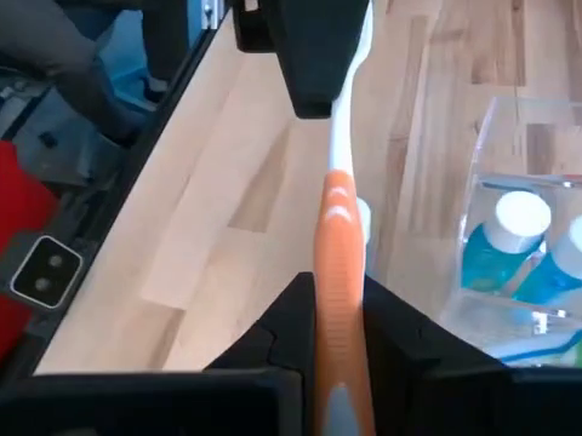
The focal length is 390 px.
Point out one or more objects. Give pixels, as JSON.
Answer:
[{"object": "clear plastic holder", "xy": [543, 159]}]

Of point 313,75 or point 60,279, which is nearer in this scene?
point 313,75

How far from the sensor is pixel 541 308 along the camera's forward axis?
198mm

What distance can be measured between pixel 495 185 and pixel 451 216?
1.64 inches

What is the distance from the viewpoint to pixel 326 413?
0.08 meters

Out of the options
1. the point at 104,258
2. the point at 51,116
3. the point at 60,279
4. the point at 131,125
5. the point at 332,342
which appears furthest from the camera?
the point at 51,116

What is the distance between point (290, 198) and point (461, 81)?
0.18 meters

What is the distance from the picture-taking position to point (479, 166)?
0.29m

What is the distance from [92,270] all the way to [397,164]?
10.00 inches

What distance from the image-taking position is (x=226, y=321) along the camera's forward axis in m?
0.27

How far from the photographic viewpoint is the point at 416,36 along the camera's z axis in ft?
1.24

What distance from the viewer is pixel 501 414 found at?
1.49 inches

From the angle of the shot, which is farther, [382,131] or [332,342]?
[382,131]

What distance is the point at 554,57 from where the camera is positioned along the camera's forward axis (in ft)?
1.10

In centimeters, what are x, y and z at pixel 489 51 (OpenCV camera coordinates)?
(18.0, -15.2, 35.2)

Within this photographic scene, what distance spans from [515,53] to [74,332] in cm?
43.0

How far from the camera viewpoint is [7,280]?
25.4 centimetres

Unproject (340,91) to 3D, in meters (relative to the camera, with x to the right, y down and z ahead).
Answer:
(0.014, -0.037, 0.115)
